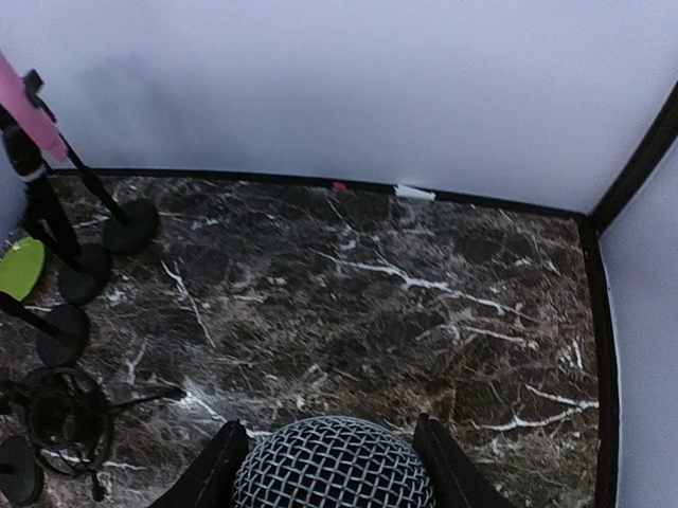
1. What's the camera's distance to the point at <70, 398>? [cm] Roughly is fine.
22 cm.
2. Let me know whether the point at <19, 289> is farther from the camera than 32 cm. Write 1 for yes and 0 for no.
1
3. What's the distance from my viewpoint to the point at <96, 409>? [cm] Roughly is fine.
23 cm.
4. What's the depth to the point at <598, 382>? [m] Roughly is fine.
0.37 m.
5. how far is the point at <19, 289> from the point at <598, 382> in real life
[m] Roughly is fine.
0.94 m.
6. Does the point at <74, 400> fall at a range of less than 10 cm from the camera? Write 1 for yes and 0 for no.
0
